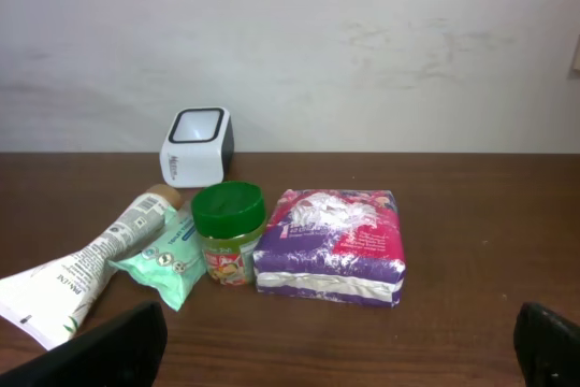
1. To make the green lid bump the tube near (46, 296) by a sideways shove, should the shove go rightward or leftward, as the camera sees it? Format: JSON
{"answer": "leftward"}
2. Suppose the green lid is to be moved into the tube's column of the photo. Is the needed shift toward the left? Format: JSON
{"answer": "yes"}
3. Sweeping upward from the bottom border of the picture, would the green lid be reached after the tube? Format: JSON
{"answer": "yes"}
